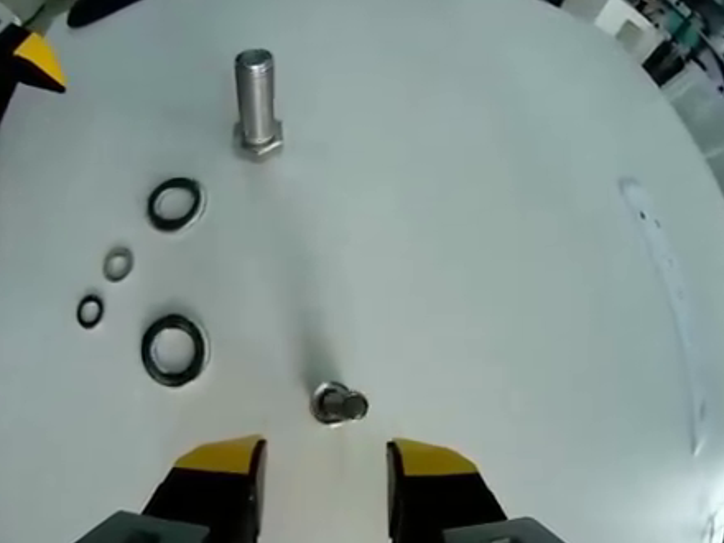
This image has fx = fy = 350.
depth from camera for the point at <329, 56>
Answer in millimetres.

243 millimetres

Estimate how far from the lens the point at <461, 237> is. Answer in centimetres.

20.1 centimetres

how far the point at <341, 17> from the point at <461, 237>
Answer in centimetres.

24.7 centimetres

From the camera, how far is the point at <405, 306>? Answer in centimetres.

17.7 centimetres

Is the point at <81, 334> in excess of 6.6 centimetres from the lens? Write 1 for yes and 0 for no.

1

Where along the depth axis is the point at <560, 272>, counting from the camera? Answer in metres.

0.211 metres

